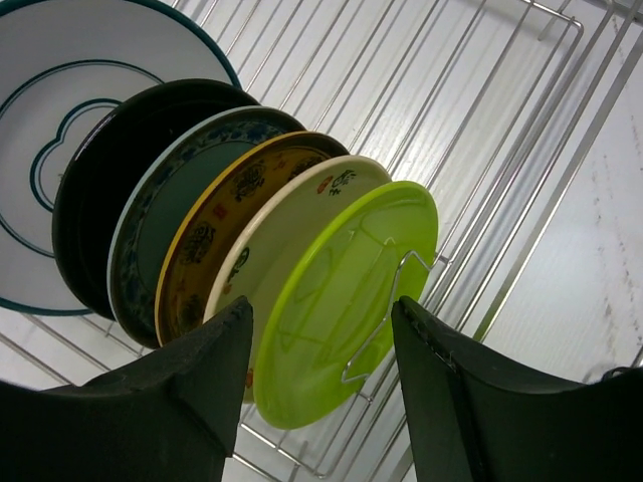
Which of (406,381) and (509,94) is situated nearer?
(406,381)

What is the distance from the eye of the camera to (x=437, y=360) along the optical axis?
9.0 cm

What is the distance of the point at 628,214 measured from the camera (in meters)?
0.280

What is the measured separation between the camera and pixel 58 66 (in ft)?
0.547

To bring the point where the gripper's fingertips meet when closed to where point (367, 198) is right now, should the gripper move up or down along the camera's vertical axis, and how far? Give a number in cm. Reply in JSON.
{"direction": "up", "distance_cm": 4.3}

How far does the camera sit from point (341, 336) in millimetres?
211

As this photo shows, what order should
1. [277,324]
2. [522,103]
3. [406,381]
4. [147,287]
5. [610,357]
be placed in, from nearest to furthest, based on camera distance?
[406,381]
[277,324]
[147,287]
[610,357]
[522,103]

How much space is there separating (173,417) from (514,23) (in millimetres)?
352

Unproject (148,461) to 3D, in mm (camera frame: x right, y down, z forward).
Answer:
(-29, 35, 63)

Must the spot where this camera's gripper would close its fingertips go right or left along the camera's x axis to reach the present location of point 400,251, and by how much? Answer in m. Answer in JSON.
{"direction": "right", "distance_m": 0.043}

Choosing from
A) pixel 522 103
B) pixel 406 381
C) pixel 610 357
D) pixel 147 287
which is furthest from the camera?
pixel 522 103

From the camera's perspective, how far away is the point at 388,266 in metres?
0.215

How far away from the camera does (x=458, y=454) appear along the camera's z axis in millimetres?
76

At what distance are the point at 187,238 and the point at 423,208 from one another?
0.122 m

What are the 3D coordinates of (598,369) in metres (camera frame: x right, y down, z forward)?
(0.190, 0.087, 0.272)

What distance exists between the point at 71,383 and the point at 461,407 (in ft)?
1.111

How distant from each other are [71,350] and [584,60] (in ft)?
1.496

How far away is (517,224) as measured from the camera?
28.5 centimetres

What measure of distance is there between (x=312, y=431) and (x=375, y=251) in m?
0.163

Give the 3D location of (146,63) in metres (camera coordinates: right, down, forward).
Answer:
(-0.090, -0.090, 0.196)

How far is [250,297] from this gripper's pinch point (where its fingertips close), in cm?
3.6

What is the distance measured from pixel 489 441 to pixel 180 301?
0.460ft

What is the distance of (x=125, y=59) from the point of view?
18.7 centimetres

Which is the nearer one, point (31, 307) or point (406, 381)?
point (406, 381)

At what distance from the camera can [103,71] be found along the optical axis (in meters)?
0.182

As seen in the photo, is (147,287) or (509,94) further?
(509,94)

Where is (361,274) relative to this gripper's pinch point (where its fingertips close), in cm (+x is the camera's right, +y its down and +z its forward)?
(2.0, -0.8, 5.3)
